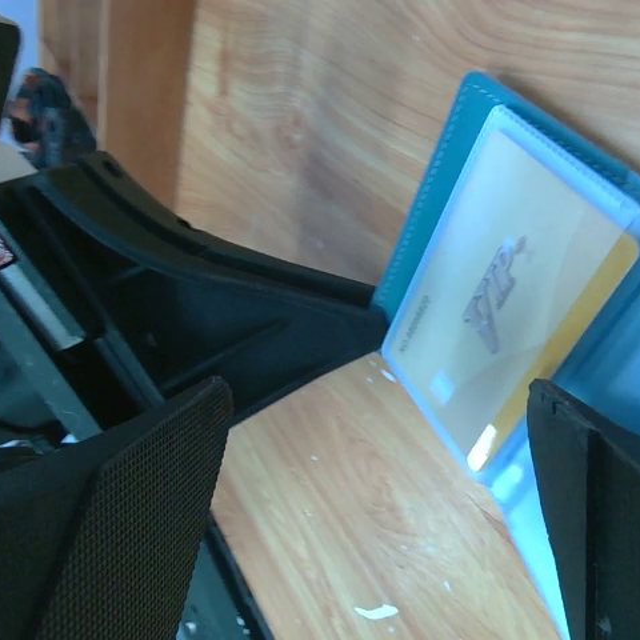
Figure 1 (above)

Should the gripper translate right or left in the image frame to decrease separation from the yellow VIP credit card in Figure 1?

right

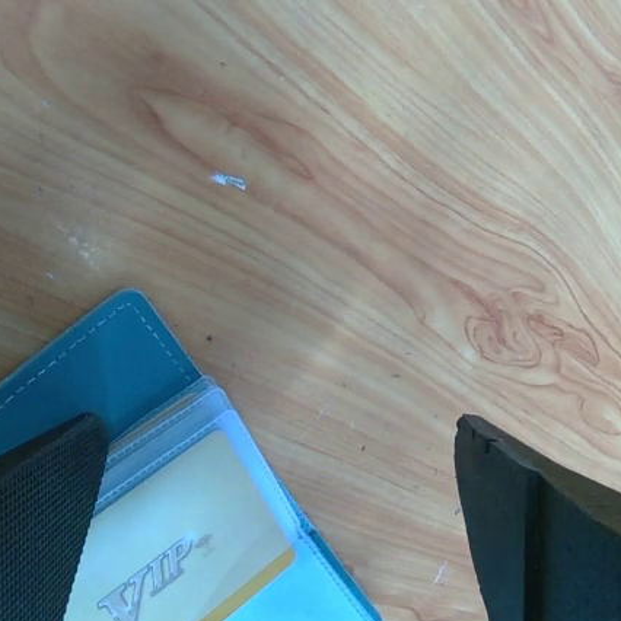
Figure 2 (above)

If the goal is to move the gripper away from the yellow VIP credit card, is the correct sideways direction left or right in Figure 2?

right

